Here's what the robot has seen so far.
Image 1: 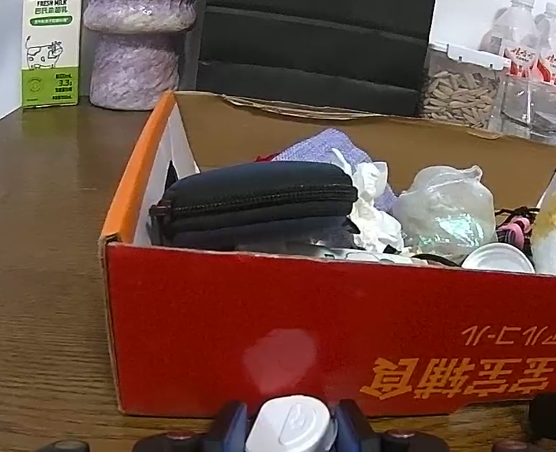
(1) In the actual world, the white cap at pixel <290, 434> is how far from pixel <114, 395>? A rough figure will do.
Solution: 3 inches
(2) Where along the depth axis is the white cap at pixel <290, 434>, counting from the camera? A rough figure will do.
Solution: 6 inches
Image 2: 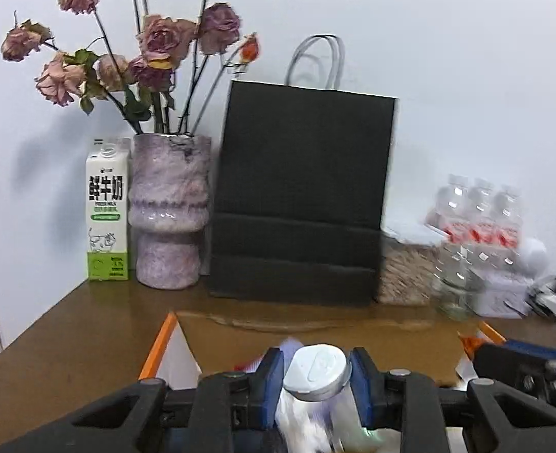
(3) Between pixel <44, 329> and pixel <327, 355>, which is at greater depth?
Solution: pixel <44, 329>
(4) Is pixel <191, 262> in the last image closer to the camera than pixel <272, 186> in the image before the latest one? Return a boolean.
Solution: false
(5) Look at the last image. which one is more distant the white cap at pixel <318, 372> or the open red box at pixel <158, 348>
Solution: the open red box
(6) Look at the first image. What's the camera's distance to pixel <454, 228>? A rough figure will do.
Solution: 11 inches
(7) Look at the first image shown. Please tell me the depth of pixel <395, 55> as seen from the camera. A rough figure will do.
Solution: 22 inches
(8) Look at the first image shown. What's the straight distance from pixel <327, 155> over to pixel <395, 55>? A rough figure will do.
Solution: 12 inches
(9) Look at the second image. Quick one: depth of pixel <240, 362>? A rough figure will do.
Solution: 14 inches
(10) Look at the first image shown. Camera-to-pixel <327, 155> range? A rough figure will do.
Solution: 13 inches
